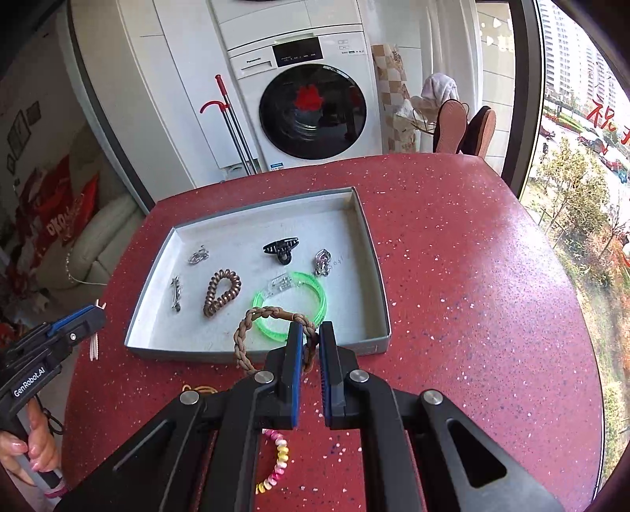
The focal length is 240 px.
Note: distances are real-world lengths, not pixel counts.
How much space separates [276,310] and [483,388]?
19.2cm

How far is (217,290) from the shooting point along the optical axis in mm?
283

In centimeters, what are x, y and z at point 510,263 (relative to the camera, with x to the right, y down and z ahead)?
(24.5, -0.6, 21.8)

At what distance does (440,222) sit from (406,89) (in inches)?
40.58

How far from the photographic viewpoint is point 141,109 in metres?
0.62

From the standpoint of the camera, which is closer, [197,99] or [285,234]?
[285,234]

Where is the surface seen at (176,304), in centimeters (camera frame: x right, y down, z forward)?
(-16.8, 4.6, 27.5)

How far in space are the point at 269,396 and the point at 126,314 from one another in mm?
363

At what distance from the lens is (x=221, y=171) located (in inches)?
48.28

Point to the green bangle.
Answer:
(291, 307)

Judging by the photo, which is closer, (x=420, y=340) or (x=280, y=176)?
(x=420, y=340)

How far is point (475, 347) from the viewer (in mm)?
179

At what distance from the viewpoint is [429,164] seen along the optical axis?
37.2 centimetres

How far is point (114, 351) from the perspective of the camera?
0.26 metres

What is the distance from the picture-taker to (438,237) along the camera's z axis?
26.7 cm

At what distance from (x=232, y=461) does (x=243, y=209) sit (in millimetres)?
328

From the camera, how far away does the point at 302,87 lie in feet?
2.78

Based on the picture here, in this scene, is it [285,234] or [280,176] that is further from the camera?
[280,176]

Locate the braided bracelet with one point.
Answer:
[252,331]
